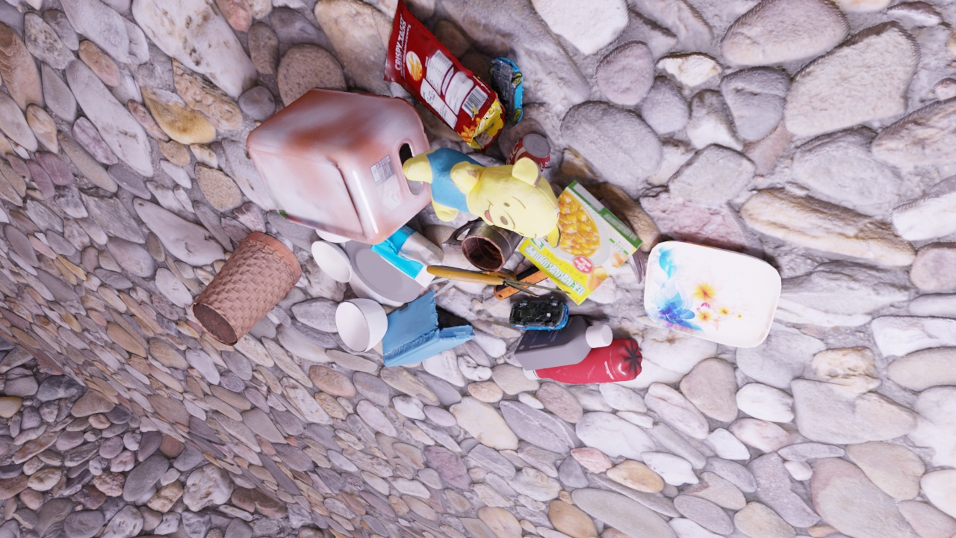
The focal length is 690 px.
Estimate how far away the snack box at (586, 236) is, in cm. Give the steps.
Opposite edges: (559, 195), (627, 259)
True size parallel to the image plane ≈ 14.0 cm
Size in pixels = √((627 - 559)² + (259 - 195)²) = 93 px
Depth = focal length · true size / size in pixels = 690 · 14.0 / 93 = 103.9 cm
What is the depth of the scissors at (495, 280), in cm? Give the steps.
Opposite edges: (427, 268), (565, 292)
True size parallel to the image plane ≈ 21.8 cm
Size in pixels = √((565 - 427)² + (292 - 268)²) = 140 px
Depth = focal length · true size / size in pixels = 690 · 21.8 / 140 = 107.4 cm
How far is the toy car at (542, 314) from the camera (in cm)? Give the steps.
Opposite edges: (510, 313), (569, 313)
True size parallel to the image plane ≈ 10.4 cm
Size in pixels = 569 - 510 = 59 px
Depth = focal length · true size / size in pixels = 690 · 10.4 / 59 = 121.6 cm
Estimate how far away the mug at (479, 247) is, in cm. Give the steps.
Opposite edges: (453, 231), (502, 268)
True size parallel to the image plane ≈ 9.6 cm
Size in pixels = √((502 - 453)² + (268 - 231)²) = 61 px
Depth = focal length · true size / size in pixels = 690 · 9.6 / 61 = 108.6 cm
